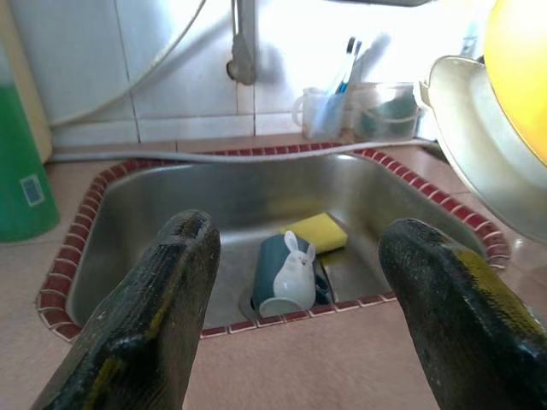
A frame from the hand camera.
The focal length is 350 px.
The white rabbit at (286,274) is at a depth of 41.4 cm.
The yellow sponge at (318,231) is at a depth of 56.3 cm.
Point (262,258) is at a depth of 44.1 cm.
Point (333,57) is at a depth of 56.9 cm.
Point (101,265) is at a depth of 34.7 cm.
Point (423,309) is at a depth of 7.8 cm.
